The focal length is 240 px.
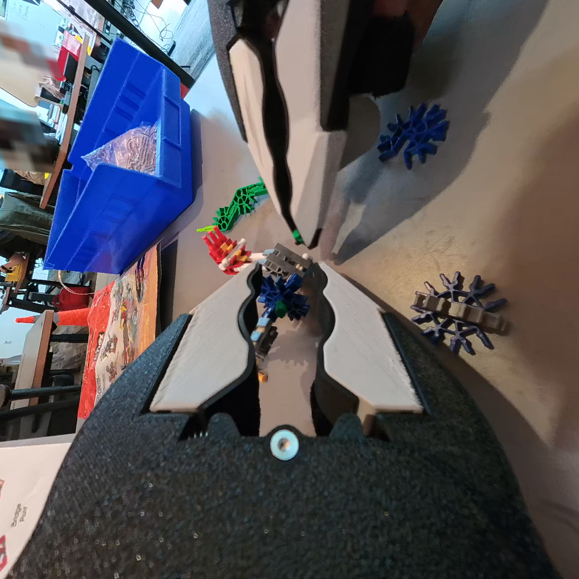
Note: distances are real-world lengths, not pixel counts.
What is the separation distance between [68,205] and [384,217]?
55.9 cm

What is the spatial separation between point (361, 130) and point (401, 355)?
11.6 cm

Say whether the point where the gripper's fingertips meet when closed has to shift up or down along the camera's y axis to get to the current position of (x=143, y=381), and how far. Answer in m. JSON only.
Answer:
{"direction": "down", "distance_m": 0.041}

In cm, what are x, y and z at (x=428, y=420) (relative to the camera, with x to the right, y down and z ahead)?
(3.4, 3.2, 6.0)

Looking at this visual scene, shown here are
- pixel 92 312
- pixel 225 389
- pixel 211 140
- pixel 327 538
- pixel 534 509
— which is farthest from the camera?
pixel 92 312

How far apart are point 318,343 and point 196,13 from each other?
3.981 metres

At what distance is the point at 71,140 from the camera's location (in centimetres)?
164.3

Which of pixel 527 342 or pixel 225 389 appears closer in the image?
pixel 225 389

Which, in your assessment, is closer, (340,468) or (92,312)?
(340,468)

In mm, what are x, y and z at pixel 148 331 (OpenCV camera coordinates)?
(-169, 51, 292)

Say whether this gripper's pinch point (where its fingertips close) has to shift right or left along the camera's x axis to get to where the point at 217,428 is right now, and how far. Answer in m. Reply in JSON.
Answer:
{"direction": "left", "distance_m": 0.017}

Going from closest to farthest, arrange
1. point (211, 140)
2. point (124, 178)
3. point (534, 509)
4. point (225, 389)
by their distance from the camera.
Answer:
point (225, 389), point (534, 509), point (124, 178), point (211, 140)

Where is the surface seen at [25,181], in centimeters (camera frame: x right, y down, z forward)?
(-237.9, -97.3, 219.1)

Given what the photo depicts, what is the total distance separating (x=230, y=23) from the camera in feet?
0.370

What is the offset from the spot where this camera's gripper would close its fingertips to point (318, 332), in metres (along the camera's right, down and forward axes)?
(0.020, 0.045, 0.016)

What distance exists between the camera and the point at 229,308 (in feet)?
0.315

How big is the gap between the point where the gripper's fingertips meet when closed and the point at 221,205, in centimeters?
16.6

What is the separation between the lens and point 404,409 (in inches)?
2.44

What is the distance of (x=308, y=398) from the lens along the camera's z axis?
164 mm

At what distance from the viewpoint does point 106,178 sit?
0.255 meters

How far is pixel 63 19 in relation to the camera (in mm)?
1936

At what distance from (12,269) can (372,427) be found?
466.7 centimetres

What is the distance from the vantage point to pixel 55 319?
246.5cm

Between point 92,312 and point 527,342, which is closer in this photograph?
point 527,342

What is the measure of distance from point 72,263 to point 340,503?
0.506 m

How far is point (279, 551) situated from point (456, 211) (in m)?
0.151

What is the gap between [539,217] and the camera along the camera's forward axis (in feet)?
0.351
